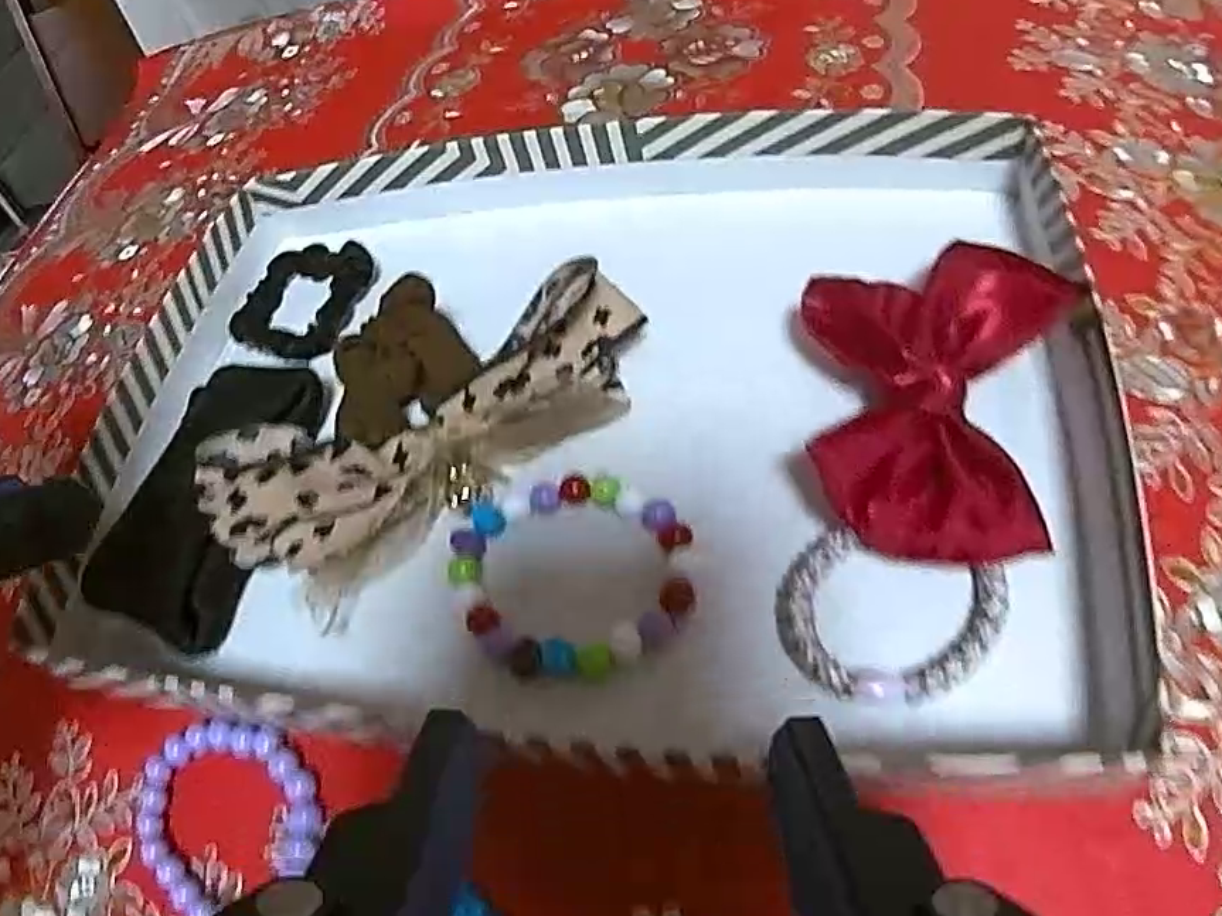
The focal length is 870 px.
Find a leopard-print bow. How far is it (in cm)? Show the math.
Position in the image: (336, 513)
Edges: (230, 553), (616, 360)
Span in the image = √((616 - 230)² + (553 - 360)²) = 432 px
Real span ≈ 13.2 cm
Distance from the camera = focal length × real span / span in the image = 870 × 13.2 / 432 = 26.6 cm
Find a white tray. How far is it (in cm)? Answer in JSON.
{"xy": [712, 220], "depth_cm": 31.0}
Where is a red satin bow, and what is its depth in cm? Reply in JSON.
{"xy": [918, 482], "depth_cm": 21.2}
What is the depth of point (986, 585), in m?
0.21
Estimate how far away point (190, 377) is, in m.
0.32
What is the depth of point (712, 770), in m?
0.18
